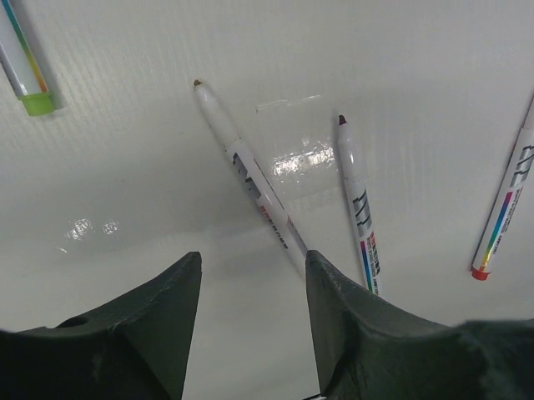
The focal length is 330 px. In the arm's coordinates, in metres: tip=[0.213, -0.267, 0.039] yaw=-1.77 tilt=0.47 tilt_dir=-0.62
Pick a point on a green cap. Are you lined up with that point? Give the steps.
Green cap: at (37, 104)
Going straight down, the gripper lands at: (245, 232)
Error right in the picture ≈ -0.078 m
Error up in the picture ≈ 0.068 m
Picture right, in the arm's axes = (cos(yaw), sin(yaw)) = (cos(-1.77), sin(-1.77)) = (-0.198, -0.980)
Picture up, in the arm's axes = (-sin(yaw), cos(yaw)) = (0.980, -0.198)
Move = error right × picture right + error up × picture up = -0.078 × (-0.198, -0.980) + 0.068 × (0.980, -0.198) = (0.082, 0.063) m
Goal = tip + move = (0.213, -0.267) + (0.082, 0.063) = (0.295, -0.204) m
Distance to move = √(0.082² + 0.063²) = 0.103 m
Lined up (within 0.02 m)? 0.103 ≥ 0.02, so no
